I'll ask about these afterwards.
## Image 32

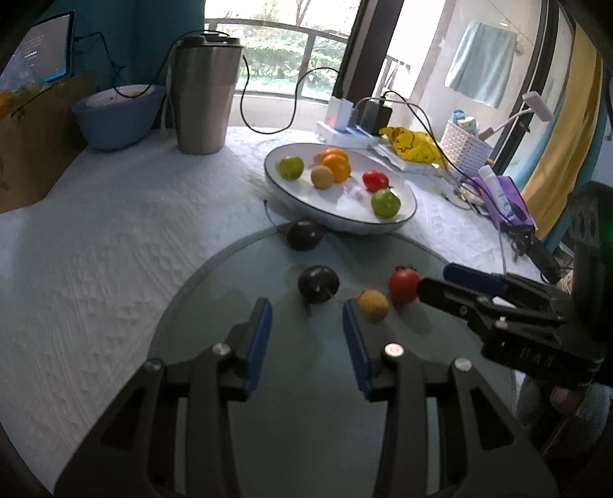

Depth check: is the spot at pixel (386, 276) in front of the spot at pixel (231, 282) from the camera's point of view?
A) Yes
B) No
B) No
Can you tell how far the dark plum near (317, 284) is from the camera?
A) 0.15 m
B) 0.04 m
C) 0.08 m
A) 0.15 m
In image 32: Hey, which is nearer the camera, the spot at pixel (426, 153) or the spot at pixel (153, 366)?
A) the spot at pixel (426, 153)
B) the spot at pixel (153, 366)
B) the spot at pixel (153, 366)
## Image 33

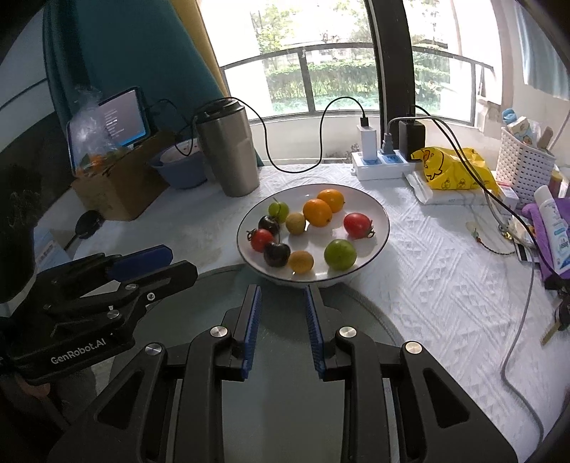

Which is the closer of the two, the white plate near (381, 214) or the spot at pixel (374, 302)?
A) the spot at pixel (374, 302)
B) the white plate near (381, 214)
A) the spot at pixel (374, 302)
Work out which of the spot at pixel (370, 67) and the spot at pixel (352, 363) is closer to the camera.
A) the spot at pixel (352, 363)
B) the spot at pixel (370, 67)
A) the spot at pixel (352, 363)
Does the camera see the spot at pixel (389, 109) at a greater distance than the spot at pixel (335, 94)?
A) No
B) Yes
A) No
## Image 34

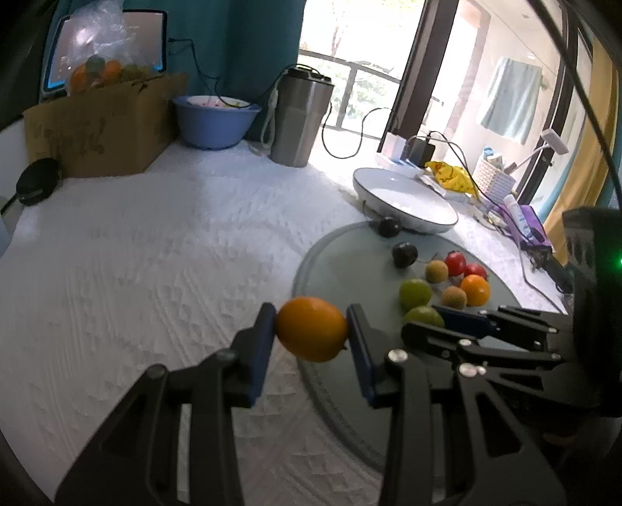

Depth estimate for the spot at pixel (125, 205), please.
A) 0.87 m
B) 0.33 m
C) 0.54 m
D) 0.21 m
D) 0.21 m
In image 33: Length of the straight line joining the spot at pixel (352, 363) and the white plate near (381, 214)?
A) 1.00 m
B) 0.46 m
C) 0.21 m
C) 0.21 m
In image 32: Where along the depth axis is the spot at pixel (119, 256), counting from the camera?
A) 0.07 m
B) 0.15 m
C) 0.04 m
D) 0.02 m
B) 0.15 m
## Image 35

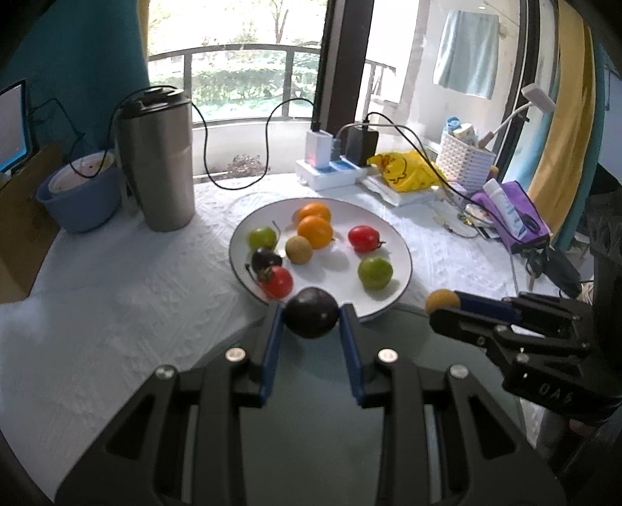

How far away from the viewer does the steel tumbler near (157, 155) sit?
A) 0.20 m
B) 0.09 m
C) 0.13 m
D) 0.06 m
A) 0.20 m
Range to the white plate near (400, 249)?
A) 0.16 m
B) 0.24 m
B) 0.24 m
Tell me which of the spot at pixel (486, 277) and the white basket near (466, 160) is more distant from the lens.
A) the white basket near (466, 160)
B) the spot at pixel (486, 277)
A) the white basket near (466, 160)
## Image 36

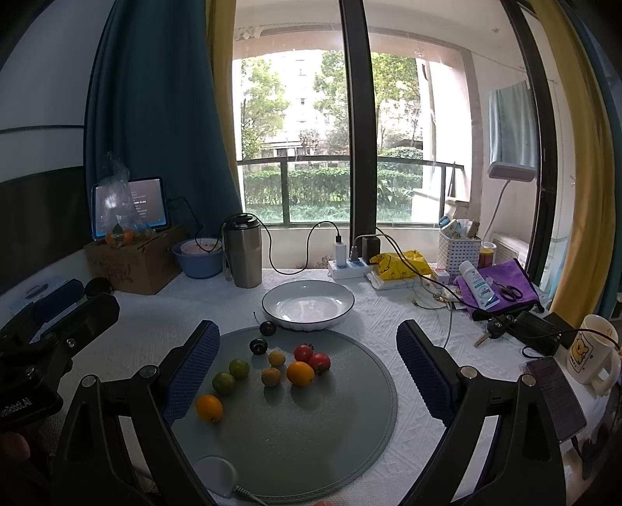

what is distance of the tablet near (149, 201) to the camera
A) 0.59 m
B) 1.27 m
A) 0.59 m
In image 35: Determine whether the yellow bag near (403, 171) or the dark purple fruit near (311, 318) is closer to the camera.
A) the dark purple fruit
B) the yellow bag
A) the dark purple fruit
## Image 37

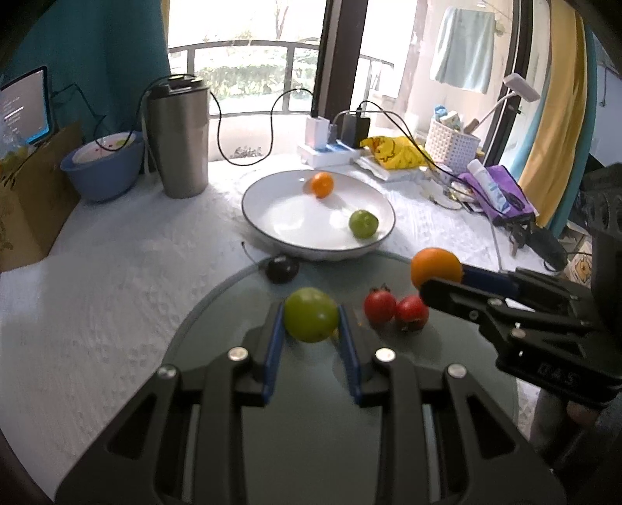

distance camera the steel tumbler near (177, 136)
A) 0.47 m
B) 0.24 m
B) 0.24 m
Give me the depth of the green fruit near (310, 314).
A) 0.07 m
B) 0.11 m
B) 0.11 m
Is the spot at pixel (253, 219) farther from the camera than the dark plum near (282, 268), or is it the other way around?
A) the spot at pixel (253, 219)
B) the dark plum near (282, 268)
A) the spot at pixel (253, 219)
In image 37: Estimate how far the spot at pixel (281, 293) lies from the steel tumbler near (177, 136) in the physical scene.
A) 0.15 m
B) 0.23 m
B) 0.23 m
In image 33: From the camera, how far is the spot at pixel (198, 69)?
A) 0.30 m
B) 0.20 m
A) 0.30 m
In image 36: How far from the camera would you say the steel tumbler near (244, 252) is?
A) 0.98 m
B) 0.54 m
B) 0.54 m
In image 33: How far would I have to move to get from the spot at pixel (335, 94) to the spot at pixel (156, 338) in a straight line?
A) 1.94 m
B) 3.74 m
A) 1.94 m
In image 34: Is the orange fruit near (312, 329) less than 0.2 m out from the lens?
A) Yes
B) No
A) Yes
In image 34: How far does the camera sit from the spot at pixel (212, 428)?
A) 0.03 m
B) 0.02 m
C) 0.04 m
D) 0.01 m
C) 0.04 m
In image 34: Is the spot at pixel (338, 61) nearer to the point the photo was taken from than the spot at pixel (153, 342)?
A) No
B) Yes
A) No
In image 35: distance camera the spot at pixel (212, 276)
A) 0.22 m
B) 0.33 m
A) 0.22 m
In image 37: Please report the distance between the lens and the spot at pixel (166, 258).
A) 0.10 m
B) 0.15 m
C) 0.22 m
C) 0.22 m
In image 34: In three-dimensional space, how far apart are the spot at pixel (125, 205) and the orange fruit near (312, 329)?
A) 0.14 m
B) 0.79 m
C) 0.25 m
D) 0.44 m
C) 0.25 m
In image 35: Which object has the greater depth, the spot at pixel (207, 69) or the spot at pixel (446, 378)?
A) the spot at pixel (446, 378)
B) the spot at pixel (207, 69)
B) the spot at pixel (207, 69)
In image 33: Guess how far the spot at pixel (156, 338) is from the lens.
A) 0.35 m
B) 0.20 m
B) 0.20 m
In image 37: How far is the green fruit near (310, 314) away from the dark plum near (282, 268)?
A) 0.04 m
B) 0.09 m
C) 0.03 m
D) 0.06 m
B) 0.09 m
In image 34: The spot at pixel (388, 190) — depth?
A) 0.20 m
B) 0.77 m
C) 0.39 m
C) 0.39 m
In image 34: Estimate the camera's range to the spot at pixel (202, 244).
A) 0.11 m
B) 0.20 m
B) 0.20 m
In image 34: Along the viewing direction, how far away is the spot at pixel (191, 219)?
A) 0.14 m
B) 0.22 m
B) 0.22 m
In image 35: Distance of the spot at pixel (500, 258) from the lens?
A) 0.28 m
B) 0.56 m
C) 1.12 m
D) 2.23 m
A) 0.28 m
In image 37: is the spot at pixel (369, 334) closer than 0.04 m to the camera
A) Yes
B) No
B) No
